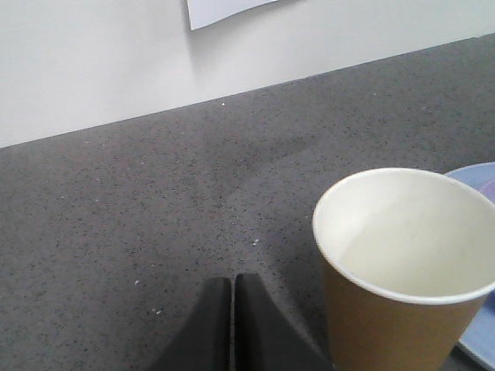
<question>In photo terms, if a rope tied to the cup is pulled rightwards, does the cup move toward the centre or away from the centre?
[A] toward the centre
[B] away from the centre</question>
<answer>[B]</answer>
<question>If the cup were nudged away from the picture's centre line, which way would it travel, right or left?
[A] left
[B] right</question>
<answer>[B]</answer>
